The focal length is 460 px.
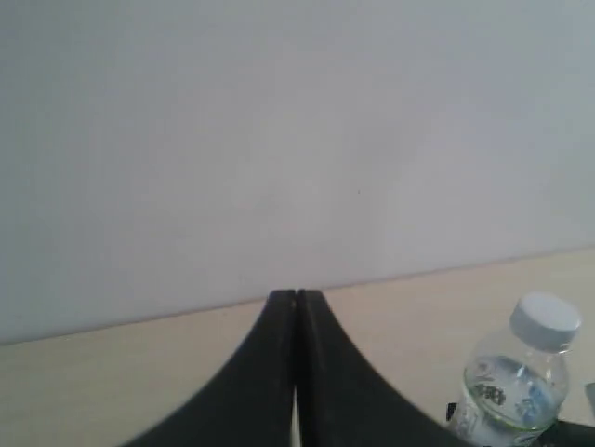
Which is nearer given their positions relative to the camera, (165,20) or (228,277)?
(165,20)

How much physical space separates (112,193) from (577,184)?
0.68 metres

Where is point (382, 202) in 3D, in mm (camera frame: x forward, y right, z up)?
(608, 116, 0)

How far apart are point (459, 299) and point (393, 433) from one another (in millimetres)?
692

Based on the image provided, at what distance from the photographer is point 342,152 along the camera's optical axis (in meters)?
0.54

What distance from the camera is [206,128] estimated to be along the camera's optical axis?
18.53 inches

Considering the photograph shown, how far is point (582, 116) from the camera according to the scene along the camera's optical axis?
2.110 feet

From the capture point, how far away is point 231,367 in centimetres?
8.0

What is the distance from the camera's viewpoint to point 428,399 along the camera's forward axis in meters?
0.53

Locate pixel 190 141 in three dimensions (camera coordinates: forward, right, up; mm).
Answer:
(472, -108, 63)

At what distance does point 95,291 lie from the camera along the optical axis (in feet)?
1.74

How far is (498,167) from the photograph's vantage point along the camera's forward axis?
0.65m

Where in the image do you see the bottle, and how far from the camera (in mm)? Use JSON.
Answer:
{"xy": [512, 391], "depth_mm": 333}

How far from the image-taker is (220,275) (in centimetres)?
58.1

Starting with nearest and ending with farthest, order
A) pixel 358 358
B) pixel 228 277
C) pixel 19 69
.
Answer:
pixel 358 358
pixel 19 69
pixel 228 277

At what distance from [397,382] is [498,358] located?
0.744ft

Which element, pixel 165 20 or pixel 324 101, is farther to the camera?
pixel 324 101

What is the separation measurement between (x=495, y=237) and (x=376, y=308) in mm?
237

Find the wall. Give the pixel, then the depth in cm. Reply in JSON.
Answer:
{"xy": [280, 141], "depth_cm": 50.7}
